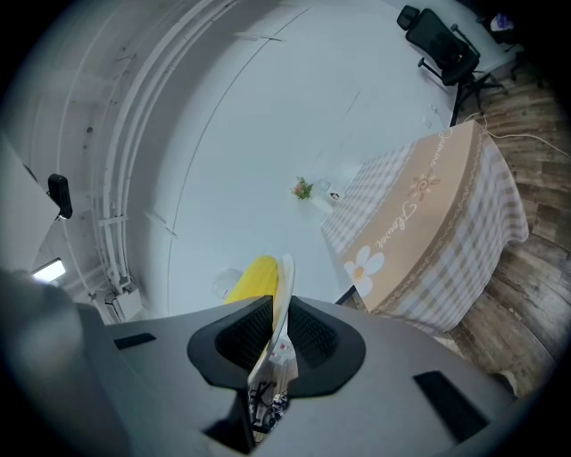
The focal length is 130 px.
What's the range from the camera to the spot at pixel <363, 228>? Answer in a sentence.
Answer: The depth is 47.4 cm.
Tell me if the spot at pixel <330, 165> is nearer to the camera than 200 cm. True or false?
Answer: True
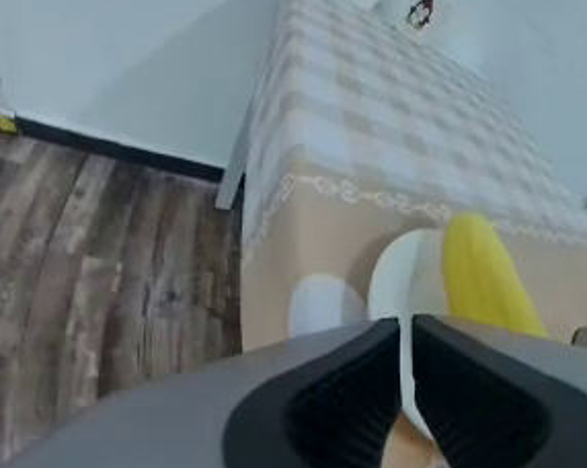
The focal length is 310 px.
What's the range from the camera to the spot at pixel <473, 150>? Answer in a sentence.
Answer: The depth is 35.0 cm.
Tell me if the spot at pixel <161, 220> is nearer to the camera than 50 cm. True or false?
Answer: False
